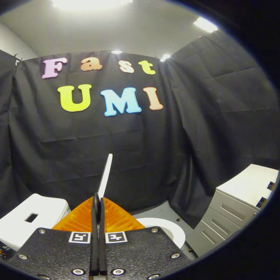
Q1. Camera-to-white toilet seat at (169, 229) range? Reply in plain English.
A1. Seen from the camera, the white toilet seat at (169, 229) lies at a depth of 40.1 cm.

Q2. Which is nearer to us in this shot, the white toilet tank at (31, 223) or the surface at (193, 136)? Reply in plain English.
A2. Between the white toilet tank at (31, 223) and the surface at (193, 136), the one closer to the camera is the white toilet tank at (31, 223).

Q3. So how far away from us is the surface at (150, 179) in this picture? Reply in plain English.
A3. By my estimate, the surface at (150, 179) is 121.2 cm from the camera.

Q4. how far away is the white toilet tank at (31, 223) from the white toilet seat at (169, 229)
Reply in plain English.
A4. The white toilet seat at (169, 229) and the white toilet tank at (31, 223) sit about 52.2 cm from each other.

Q5. I need the actual distance from the surface at (193, 136) to the surface at (65, 102), not the on-screen one. Reply in plain English.
A5. Straight-line distance, the surface at (193, 136) to the surface at (65, 102): 120.3 cm.

